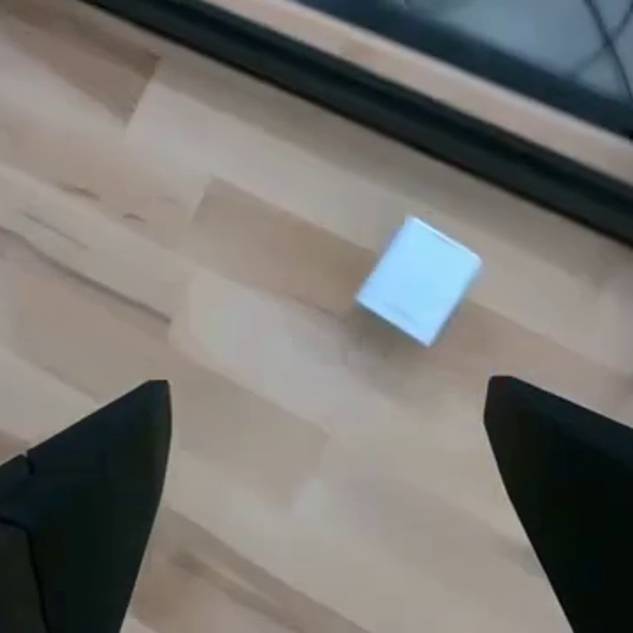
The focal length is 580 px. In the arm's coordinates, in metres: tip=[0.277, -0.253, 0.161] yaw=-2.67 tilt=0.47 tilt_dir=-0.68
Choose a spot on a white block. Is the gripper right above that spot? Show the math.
White block: at (421, 280)
Spot straight below the gripper: (383, 373)
Gap right in the image ≈ 0.017 m
Gap up in the image ≈ 0.041 m
Image right, in the arm's axes = (cos(yaw), sin(yaw)) = (cos(-2.67), sin(-2.67)) = (-0.891, -0.454)
Image up, in the arm's axes = (-sin(yaw), cos(yaw)) = (0.454, -0.891)
Move = gap right × image right + gap up × image up = 0.017 × (-0.891, -0.454) + 0.041 × (0.454, -0.891) = (0.003, -0.044) m
Target = tip + move = (0.277, -0.253) + (0.003, -0.044) = (0.280, -0.297) m
Distance to move = √(0.003² + (-0.044)²) = 0.044 m
Lined up (within 0.02 m)? 0.044 ≥ 0.02, so no
